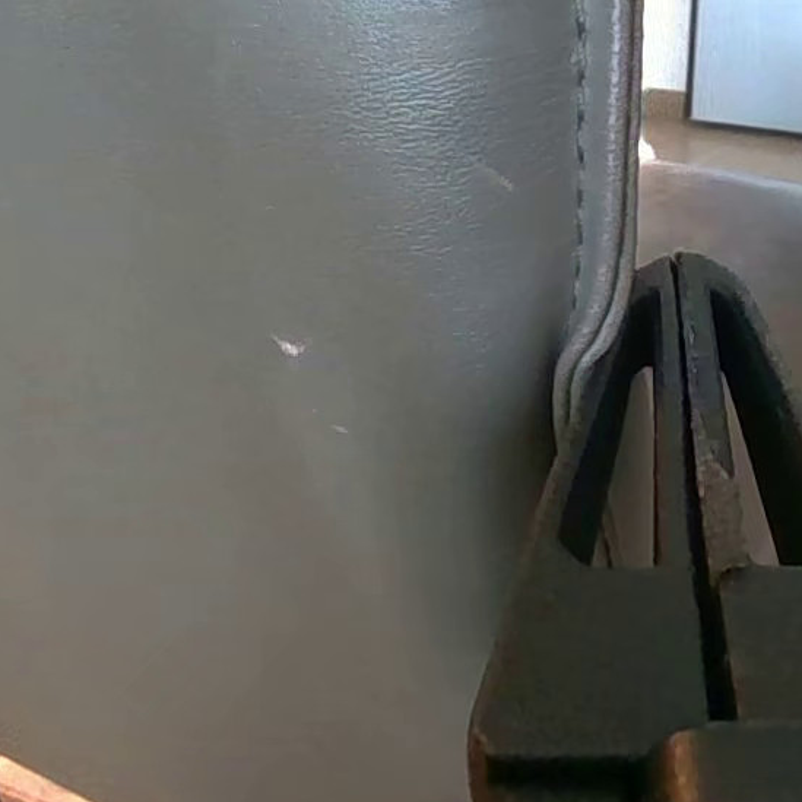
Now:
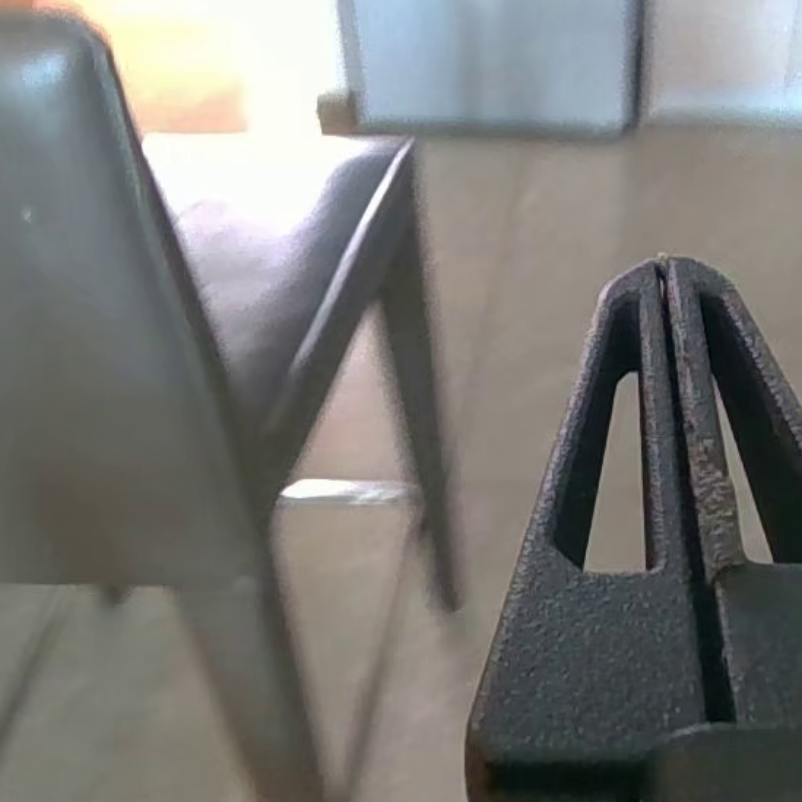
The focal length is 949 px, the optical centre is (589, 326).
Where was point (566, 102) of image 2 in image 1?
out of view
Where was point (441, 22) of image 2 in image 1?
[797, 19]
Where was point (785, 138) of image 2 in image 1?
out of view
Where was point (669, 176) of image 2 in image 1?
out of view
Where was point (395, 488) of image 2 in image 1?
hidden
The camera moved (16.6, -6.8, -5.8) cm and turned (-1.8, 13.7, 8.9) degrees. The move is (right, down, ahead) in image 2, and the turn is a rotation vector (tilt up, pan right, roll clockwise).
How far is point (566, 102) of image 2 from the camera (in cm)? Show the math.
Match in image 1: out of view, so can't triangulate
Estimated depth ≈ 210.6 cm
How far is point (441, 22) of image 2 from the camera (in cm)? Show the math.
Match in image 1: (797, 19)
Lens distortion: small
Without the rotation = (797, 19) rotated by (1.8, -13.7, -8.9) degrees = (517, -20)
Shift in x = 517 − 441 = 76 px
Pixels from centre = 517 − 589 = -72 px
Depth = (focal length × move right − pixels from centre × move ahead) / shift = (949 × 16.6 − (-72) × (-5.8)) / 76 = (15753.4 − 417.6) / 76 = 15335.8 / 76 = 201.8 cm
